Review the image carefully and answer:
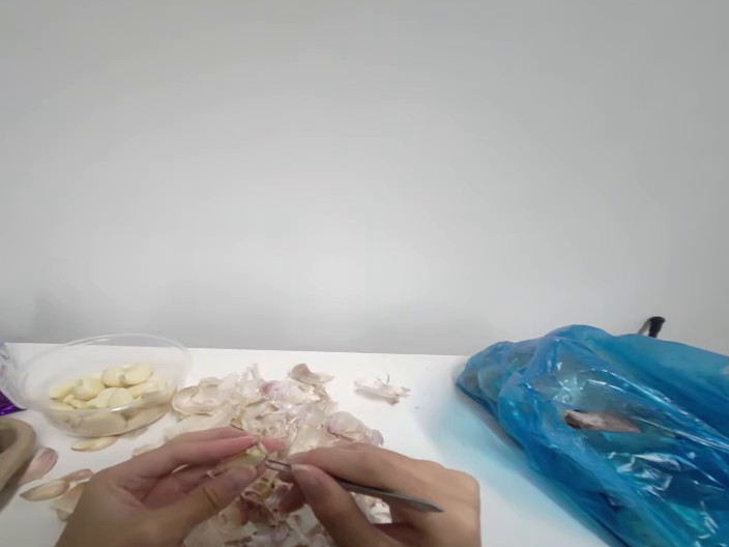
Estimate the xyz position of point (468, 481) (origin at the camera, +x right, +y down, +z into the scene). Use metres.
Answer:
(0.046, 0.123, 0.139)

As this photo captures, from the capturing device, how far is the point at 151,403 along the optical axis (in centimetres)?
22.7

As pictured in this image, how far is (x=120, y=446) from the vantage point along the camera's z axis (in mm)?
214

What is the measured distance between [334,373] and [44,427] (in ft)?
0.983

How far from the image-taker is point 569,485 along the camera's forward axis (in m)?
0.265

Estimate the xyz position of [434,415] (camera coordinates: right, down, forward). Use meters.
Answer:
(0.077, 0.213, 0.360)

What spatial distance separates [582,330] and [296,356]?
13.80 inches

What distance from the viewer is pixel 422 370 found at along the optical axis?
460 mm

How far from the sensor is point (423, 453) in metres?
0.295

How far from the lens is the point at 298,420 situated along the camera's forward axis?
275mm

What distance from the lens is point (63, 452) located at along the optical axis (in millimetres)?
198

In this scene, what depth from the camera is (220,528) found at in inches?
6.64

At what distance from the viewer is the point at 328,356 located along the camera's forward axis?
1.479 ft

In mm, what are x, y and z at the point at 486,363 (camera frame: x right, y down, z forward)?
(142, 147, 407)
